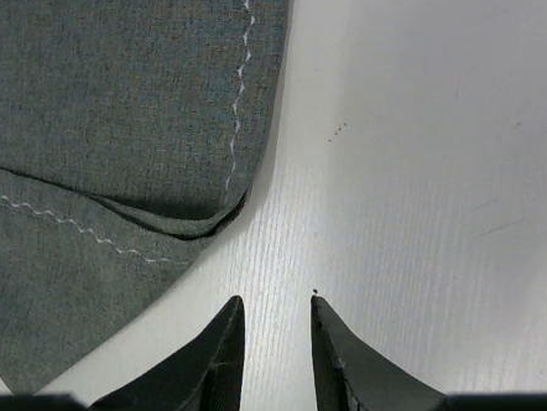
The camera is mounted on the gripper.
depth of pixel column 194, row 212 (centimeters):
30.3
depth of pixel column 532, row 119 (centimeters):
23.4
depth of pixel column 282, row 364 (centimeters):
29.0
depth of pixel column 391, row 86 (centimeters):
25.8
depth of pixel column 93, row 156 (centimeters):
33.1
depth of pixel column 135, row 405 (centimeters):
7.4
